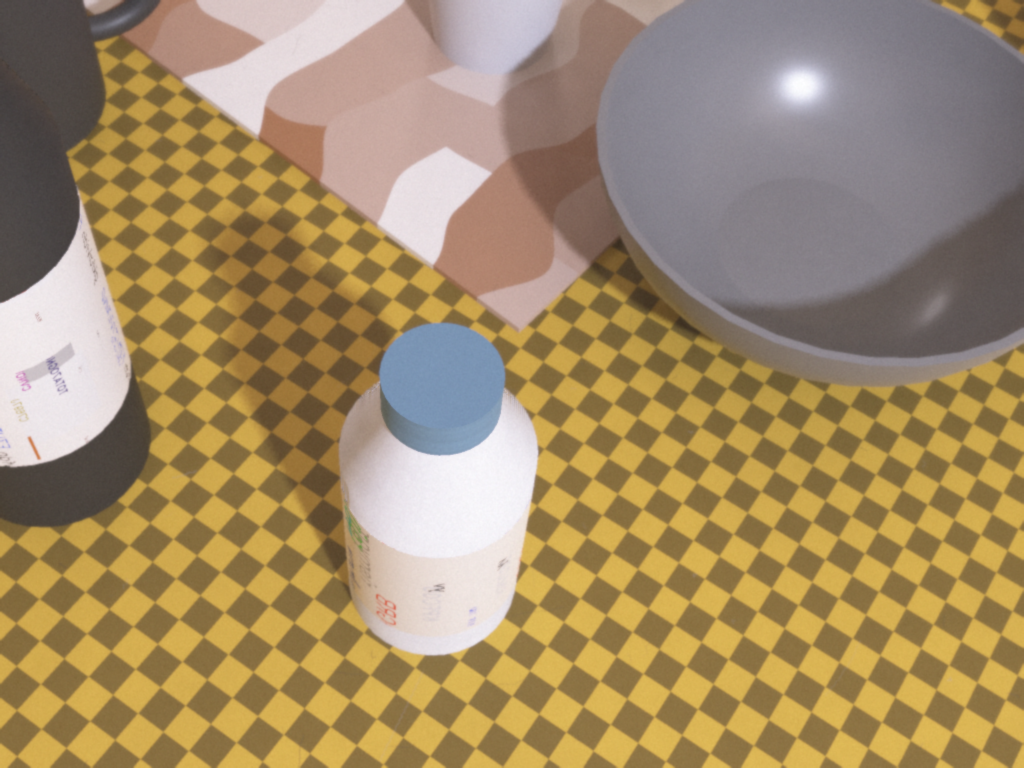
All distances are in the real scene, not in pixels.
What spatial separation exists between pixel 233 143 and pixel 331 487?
6.00 inches

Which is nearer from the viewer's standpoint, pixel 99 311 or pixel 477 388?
pixel 477 388

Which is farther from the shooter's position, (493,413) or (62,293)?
(62,293)

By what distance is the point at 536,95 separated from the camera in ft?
1.733

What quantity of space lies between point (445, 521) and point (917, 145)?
0.271 metres

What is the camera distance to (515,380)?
46.0 centimetres

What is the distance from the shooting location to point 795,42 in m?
0.506

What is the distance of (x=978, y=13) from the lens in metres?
0.576

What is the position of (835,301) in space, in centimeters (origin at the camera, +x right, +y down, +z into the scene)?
(11.6, -2.9, 47.9)

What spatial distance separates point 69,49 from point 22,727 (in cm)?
23.1

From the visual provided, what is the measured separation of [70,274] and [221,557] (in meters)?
0.115

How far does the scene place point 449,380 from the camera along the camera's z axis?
1.049 feet

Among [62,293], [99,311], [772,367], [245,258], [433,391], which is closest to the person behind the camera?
[433,391]

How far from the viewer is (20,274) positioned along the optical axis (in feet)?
1.057

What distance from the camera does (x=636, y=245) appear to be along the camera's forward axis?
0.422 meters

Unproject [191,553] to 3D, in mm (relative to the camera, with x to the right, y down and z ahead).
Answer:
(-100, 53, 418)

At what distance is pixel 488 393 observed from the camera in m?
0.319

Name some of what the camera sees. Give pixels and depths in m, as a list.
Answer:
- bowl (825, 183): 0.509 m
